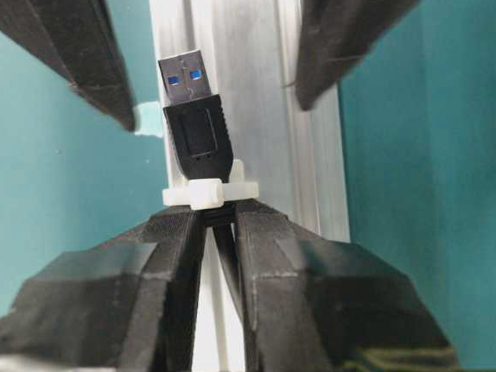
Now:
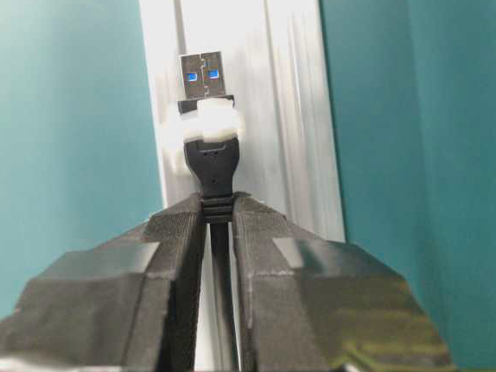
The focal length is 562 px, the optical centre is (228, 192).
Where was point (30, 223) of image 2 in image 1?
out of view
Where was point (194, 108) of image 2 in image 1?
moved
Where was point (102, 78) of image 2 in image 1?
out of view
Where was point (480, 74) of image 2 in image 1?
out of view
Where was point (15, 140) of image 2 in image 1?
out of view
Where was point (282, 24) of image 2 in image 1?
out of view
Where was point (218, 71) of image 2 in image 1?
moved
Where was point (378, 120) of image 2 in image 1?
out of view
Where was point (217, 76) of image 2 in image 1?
moved
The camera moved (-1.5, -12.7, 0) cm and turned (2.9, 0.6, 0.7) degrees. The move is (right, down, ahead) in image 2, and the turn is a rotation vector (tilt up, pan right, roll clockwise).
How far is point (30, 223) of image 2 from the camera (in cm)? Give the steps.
Same point in image 1: out of view, so can't triangulate
Depth ≈ 20.8 cm
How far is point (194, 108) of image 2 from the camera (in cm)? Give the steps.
Same point in image 1: it moved, so can't triangulate
Depth ≈ 15.7 cm
